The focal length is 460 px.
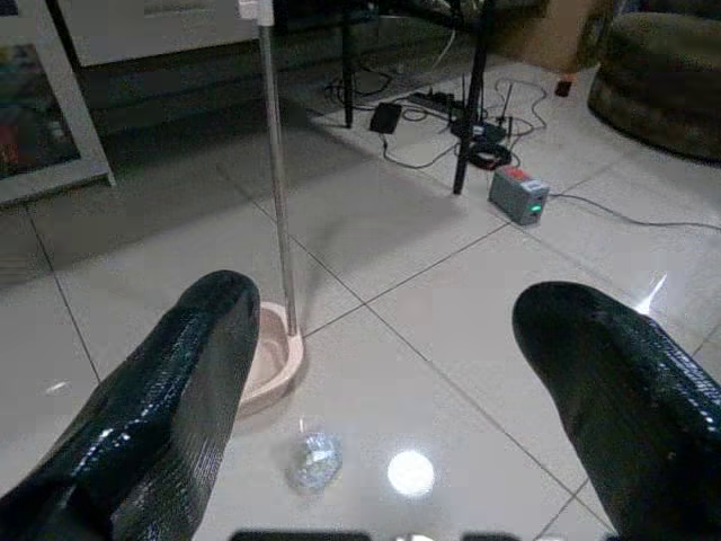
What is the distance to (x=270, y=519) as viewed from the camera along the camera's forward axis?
2.204ft

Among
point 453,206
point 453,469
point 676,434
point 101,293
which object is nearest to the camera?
point 676,434

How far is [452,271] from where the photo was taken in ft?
3.556

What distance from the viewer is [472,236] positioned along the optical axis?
1187mm

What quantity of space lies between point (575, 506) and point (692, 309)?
0.578 metres

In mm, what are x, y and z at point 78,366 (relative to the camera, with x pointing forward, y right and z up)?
(856, -530, -191)

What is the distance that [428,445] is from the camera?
764 millimetres

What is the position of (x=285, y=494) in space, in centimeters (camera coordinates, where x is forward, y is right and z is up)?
(69.9, -11.4, -35.2)

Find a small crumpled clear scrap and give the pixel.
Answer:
[317,459]

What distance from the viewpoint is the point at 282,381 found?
754 mm

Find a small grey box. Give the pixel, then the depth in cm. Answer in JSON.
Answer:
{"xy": [522, 194], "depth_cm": 119.8}

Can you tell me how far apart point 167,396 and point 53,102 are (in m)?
1.385

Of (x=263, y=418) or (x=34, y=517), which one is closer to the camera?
(x=34, y=517)

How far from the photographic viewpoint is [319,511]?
2.236 ft

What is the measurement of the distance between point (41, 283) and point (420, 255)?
0.871 metres

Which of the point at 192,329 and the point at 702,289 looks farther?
the point at 702,289

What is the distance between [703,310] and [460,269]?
534mm

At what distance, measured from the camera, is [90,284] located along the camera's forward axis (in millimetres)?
1018

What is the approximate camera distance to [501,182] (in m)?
1.259
